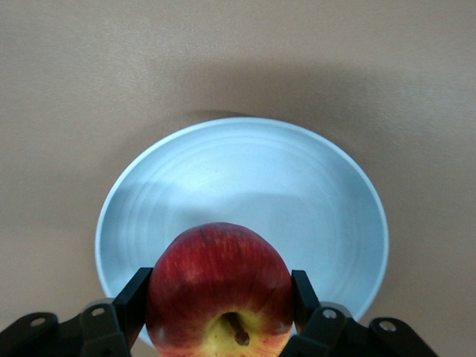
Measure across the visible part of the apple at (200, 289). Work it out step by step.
Physical span: about 6.7 cm
Opposite edges: (148, 289), (291, 289)
Apparent span = 291 - 148 = 143 px
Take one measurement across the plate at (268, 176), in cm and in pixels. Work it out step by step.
Physical span: about 18.9 cm
Opposite edges: (106, 200), (386, 226)
Apparent span = sqrt((386 - 106)^2 + (226 - 200)^2) = 281 px
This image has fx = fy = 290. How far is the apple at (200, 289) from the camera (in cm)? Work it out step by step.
Depth = focal length * physical span / apparent span = 290 * 6.7 / 143 = 13.6 cm
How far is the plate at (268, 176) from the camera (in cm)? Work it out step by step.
Depth = focal length * physical span / apparent span = 290 * 18.9 / 281 = 19.5 cm
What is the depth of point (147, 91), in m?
0.190
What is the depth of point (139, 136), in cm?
19.9
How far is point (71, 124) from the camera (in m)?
0.196
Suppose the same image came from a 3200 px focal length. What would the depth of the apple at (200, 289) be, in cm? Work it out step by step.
Depth = focal length * physical span / apparent span = 3200 * 6.7 / 143 = 149.9 cm
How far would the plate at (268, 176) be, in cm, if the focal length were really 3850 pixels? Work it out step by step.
Depth = focal length * physical span / apparent span = 3850 * 18.9 / 281 = 259.0 cm
